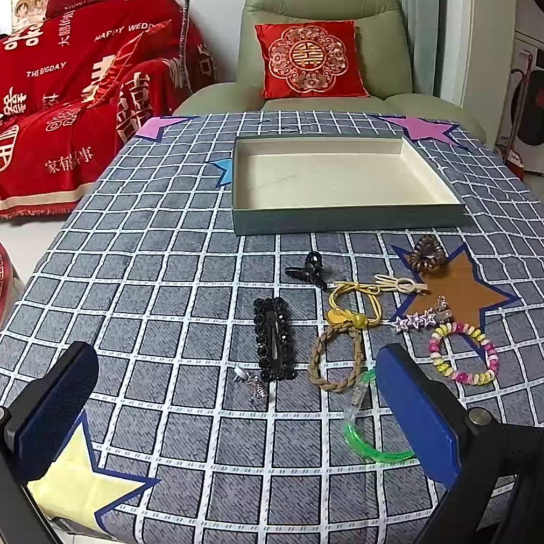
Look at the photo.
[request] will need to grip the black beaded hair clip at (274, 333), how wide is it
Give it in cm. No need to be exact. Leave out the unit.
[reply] 3
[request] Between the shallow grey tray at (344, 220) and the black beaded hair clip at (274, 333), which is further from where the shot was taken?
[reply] shallow grey tray
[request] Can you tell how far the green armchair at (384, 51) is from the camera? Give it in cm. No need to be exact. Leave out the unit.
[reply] 113
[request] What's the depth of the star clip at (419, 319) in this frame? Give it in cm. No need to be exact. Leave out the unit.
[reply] 26
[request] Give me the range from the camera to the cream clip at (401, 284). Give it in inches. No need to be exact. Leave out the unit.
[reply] 12
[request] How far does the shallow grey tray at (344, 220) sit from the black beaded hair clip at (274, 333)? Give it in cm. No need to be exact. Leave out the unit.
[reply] 16
